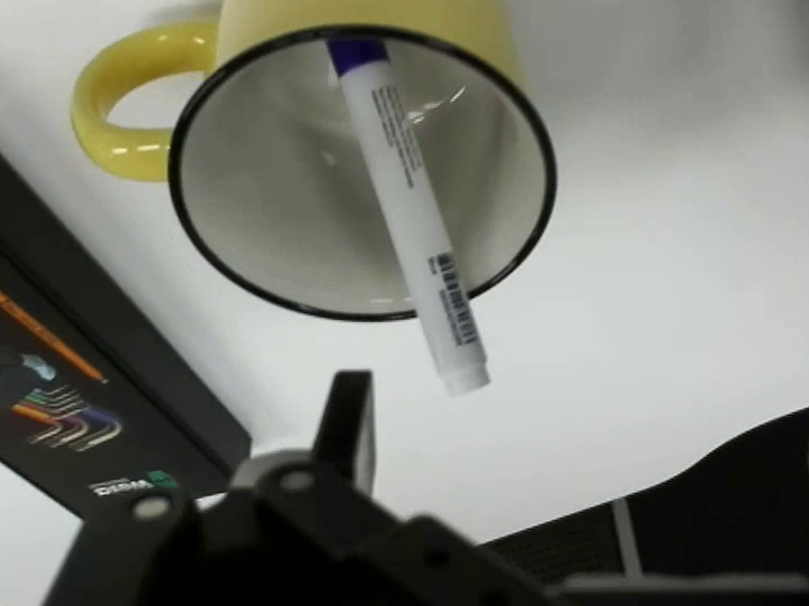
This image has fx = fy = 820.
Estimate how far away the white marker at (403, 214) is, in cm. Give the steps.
Physical size ≈ 1.5 cm
Edges: (384, 221), (436, 204)
Size in the image = √((436 - 384)² + (221 - 204)²) = 55 px
Depth = focal length × physical size / size in the image = 820 × 1.5 / 55 = 22.4 cm
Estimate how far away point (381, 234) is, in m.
0.262
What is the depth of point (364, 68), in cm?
22.7
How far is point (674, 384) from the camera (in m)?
0.433
